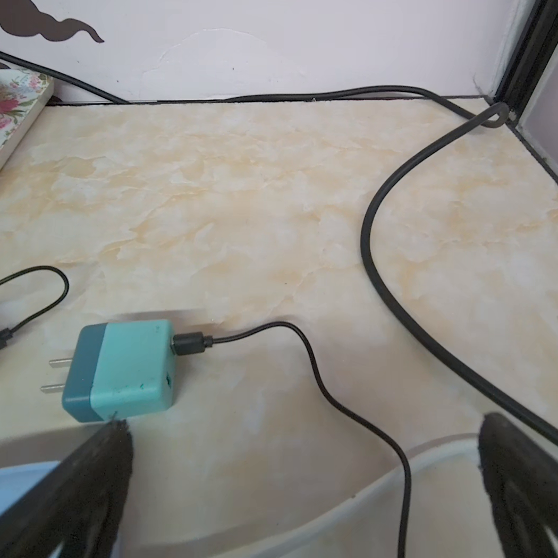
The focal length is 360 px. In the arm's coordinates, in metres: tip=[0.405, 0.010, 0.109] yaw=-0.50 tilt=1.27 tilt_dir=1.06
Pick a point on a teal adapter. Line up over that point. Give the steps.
Teal adapter: pixel (121, 377)
Spot straight below the gripper: (300, 522)
Offset right in the picture: about -0.089 m
Offset up in the picture: about 0.048 m
Picture right, in the arm's axes = (cos(yaw), sin(yaw)) = (cos(-0.50), sin(-0.50)) = (0.878, -0.479)
Picture up, in the arm's axes = (-sin(yaw), cos(yaw)) = (0.479, 0.878)
Move = offset right * picture right + offset up * picture up = -0.089 * (0.878, -0.479) + 0.048 * (0.479, 0.878) = (-0.055, 0.085) m
Target = tip + move = (0.405, 0.010) + (-0.055, 0.085) = (0.350, 0.095) m
Distance to move = sqrt((-0.055)^2 + 0.085^2) = 0.101 m
Lined up before moving (within 0.02 m)? 0.101 >= 0.02, so no
